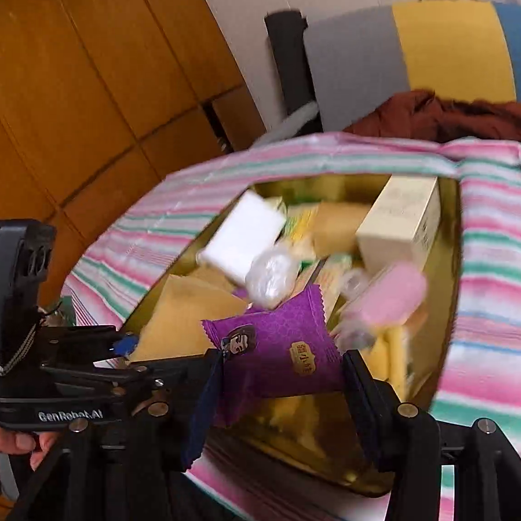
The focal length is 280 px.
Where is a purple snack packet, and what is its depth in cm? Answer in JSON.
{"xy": [281, 351], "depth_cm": 11.4}
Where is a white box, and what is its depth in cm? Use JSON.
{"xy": [400, 224], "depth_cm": 20.6}
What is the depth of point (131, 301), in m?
0.38
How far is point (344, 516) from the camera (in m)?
0.12
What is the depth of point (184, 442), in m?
0.07
